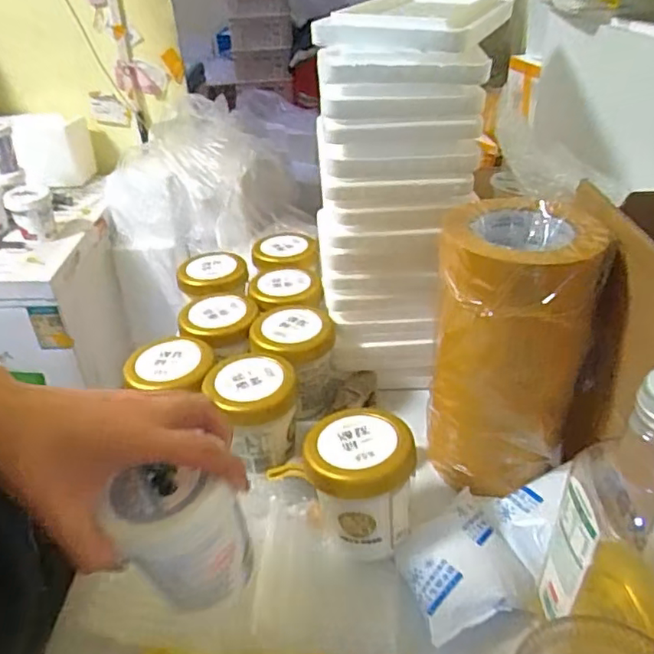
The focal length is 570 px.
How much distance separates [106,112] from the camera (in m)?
1.543

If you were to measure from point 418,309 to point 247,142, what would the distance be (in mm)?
960

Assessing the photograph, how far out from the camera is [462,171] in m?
0.534

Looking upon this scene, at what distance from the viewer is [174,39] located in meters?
1.489

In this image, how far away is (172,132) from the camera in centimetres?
135.2

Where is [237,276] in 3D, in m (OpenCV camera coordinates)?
(-0.114, -0.064, 0.721)

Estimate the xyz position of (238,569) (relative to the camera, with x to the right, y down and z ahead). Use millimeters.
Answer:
(-62, 169, 397)

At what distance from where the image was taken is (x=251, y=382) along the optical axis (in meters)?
0.537

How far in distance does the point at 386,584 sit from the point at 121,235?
1130 millimetres

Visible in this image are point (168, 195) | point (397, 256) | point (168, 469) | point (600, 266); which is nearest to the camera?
point (168, 469)

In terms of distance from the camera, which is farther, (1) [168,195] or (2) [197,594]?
(1) [168,195]

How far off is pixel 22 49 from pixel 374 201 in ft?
4.658

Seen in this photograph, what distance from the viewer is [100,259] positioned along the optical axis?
4.567 ft

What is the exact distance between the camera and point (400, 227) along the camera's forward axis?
563 millimetres

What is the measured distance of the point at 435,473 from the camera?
0.566m

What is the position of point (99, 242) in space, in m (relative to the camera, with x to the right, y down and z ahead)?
(-0.525, -0.195, 1.316)

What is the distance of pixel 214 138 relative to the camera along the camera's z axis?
1.353 metres

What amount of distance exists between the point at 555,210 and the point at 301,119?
2.284m

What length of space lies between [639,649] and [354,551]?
0.219m

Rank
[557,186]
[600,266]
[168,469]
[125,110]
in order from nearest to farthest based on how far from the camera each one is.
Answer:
1. [168,469]
2. [600,266]
3. [557,186]
4. [125,110]

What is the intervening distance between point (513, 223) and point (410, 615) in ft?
1.090

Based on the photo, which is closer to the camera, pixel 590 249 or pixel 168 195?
pixel 590 249

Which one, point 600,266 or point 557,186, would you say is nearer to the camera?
point 600,266
